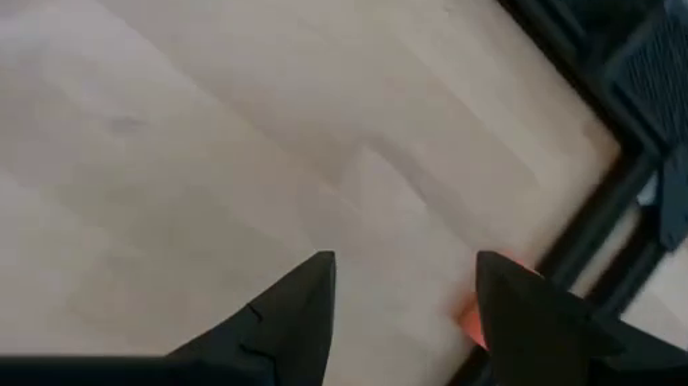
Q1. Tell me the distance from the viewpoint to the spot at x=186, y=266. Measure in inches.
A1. Around 10.1 inches

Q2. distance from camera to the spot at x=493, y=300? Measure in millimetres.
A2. Around 91 millimetres

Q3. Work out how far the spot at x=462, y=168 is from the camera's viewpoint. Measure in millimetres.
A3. Around 289 millimetres

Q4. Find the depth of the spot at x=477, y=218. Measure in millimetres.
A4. Around 297 millimetres

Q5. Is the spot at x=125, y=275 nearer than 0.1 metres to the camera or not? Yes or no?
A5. No

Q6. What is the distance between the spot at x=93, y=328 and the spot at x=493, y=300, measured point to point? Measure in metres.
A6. Around 0.239 metres

